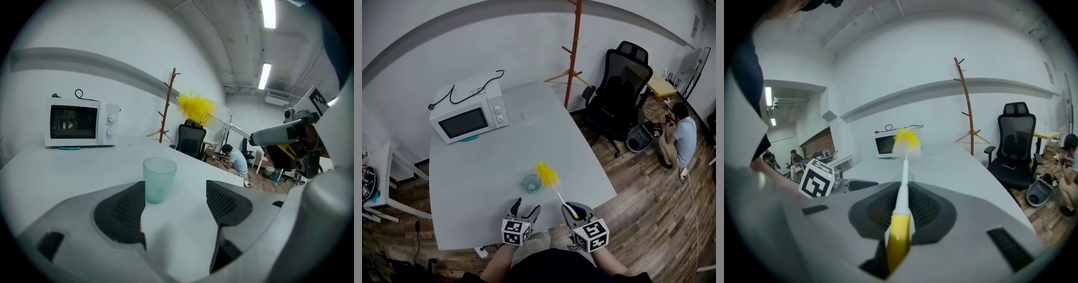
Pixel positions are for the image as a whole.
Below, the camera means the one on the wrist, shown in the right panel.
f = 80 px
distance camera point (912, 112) 42.9 in.
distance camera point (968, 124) 36.2 in.
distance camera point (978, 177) 11.1 in.
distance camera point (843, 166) 59.8 in.
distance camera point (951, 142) 35.4 in.
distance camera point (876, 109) 48.2 in.
